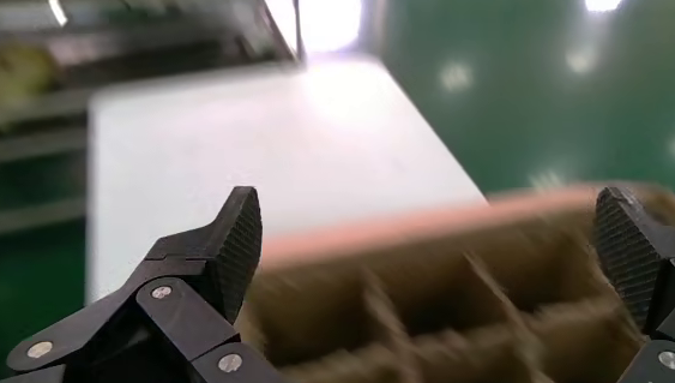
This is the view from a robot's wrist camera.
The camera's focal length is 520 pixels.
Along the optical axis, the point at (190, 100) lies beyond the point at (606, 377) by 0.634 m.
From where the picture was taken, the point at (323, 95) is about 1.041 m away.
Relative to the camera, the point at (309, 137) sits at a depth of 0.945 m.
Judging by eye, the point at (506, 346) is 0.343 m from the camera.
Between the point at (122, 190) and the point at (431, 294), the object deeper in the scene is the point at (122, 190).
